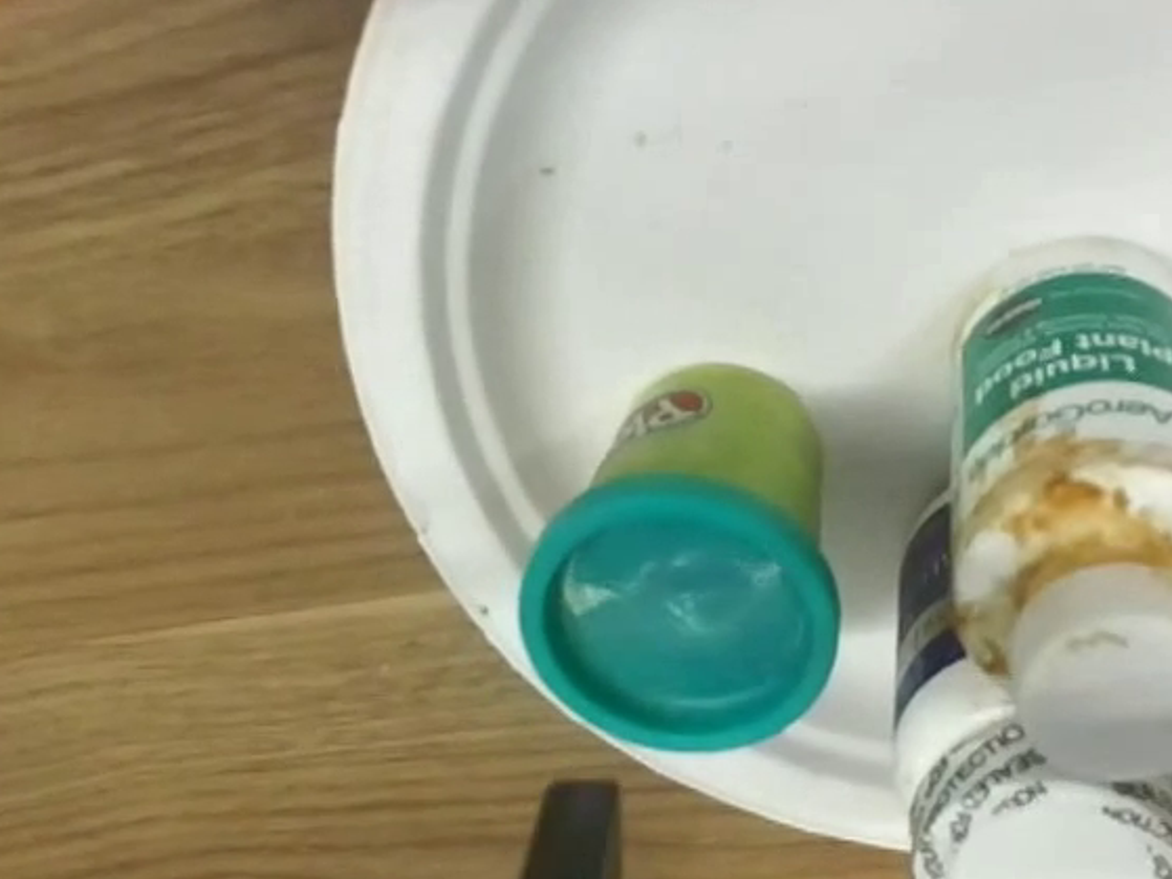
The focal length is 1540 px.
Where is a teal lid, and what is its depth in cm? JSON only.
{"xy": [684, 613], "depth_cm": 24.4}
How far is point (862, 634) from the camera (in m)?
0.302
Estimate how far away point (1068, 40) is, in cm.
23.3
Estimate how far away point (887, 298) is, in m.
0.262
